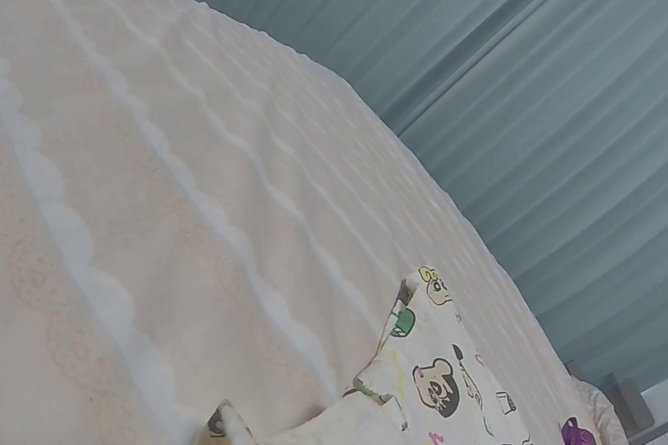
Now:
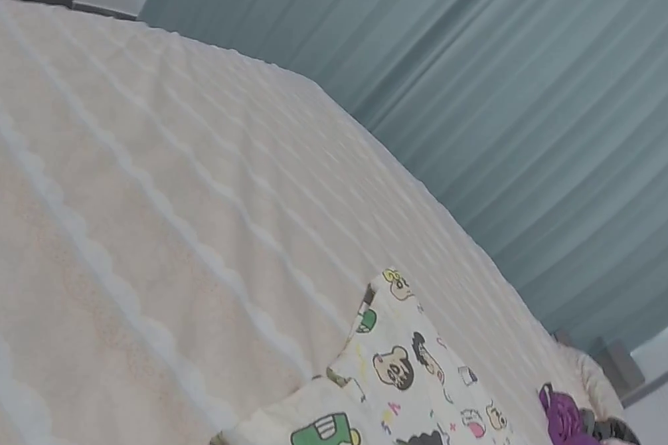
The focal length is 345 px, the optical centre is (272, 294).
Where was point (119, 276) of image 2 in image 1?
[69, 207]
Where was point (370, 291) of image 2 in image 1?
[405, 289]
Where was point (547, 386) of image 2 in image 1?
[571, 421]
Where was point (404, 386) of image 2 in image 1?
[446, 412]
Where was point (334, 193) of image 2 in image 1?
[364, 179]
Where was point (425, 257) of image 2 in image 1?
[455, 265]
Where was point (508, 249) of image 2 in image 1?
[528, 273]
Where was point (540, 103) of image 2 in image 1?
[573, 125]
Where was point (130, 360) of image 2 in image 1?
[52, 330]
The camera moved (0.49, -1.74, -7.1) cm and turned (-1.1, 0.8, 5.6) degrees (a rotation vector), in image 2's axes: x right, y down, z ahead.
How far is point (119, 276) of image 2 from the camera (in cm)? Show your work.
Match in image 1: (69, 207)
Lens distortion: too large to triangulate
Depth ≈ 18.8 cm
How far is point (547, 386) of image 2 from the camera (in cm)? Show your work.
Match in image 1: (571, 421)
Lens distortion: too large to triangulate
Depth ≈ 55.4 cm
